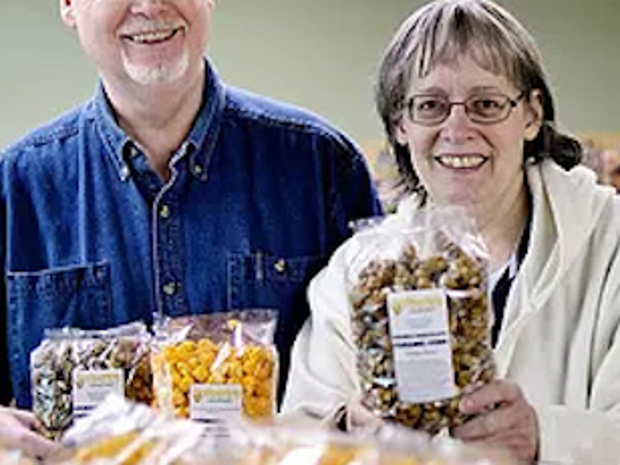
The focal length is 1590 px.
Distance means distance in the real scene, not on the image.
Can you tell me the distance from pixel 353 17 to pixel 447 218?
3.59 meters

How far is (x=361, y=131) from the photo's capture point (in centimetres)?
545

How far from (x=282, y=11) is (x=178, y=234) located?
303 centimetres

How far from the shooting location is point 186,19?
2277 mm

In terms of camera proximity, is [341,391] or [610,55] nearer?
[341,391]

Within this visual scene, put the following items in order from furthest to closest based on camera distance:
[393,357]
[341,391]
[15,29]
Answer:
1. [15,29]
2. [341,391]
3. [393,357]

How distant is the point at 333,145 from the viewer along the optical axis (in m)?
2.44

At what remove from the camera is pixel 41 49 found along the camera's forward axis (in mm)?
4776

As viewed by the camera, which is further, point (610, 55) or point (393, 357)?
point (610, 55)

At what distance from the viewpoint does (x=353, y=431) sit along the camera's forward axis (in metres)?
1.85

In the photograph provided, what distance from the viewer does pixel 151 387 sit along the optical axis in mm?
1996

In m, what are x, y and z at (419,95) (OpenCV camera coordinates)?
(0.15, -0.19, 2.15)

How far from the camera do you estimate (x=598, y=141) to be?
608 centimetres

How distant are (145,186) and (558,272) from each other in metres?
0.65

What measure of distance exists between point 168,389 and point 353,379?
0.31 m

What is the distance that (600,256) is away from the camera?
2.08 metres

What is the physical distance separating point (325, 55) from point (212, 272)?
10.2ft

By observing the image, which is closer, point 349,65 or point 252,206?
point 252,206

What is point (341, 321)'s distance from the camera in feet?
7.13

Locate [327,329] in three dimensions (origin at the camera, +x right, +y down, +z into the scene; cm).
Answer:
(2, 13, 220)

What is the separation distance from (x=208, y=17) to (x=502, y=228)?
539 mm

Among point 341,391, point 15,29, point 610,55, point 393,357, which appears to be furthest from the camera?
point 610,55

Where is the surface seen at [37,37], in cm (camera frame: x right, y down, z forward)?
(-79, -57, 477)
